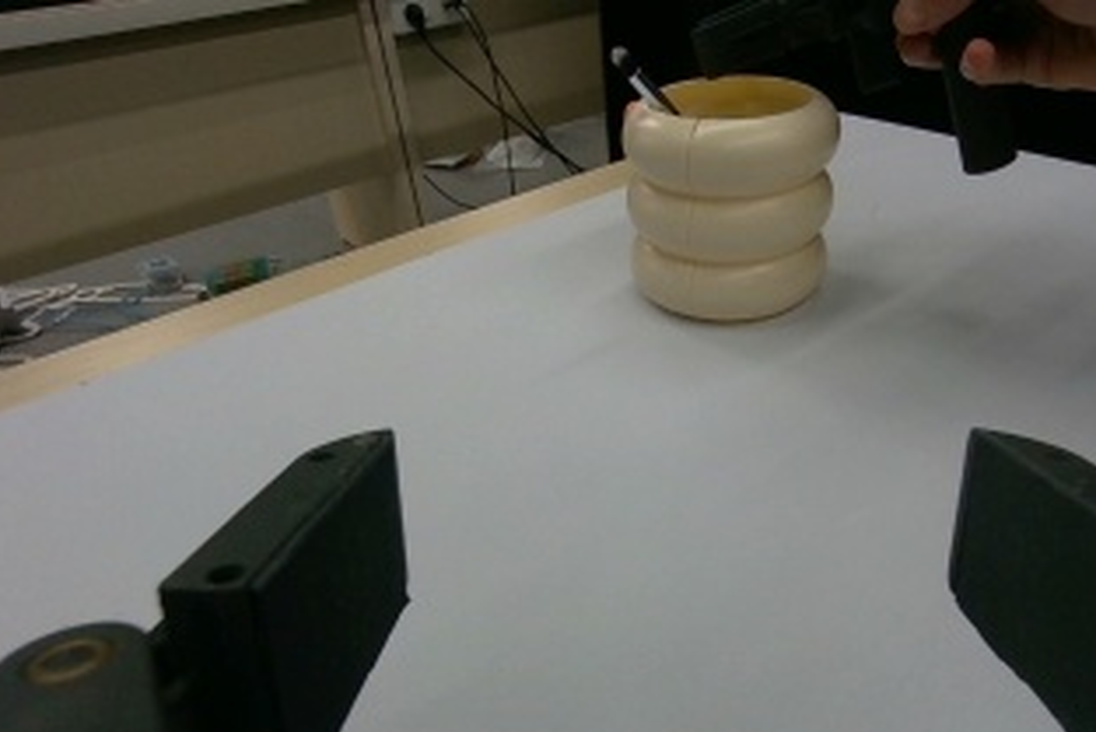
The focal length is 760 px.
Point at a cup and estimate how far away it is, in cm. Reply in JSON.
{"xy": [730, 183], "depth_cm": 33.7}
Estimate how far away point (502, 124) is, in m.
1.585
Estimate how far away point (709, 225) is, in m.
0.352
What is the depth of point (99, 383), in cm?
37.7
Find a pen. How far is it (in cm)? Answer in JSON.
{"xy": [660, 103], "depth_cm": 35.9}
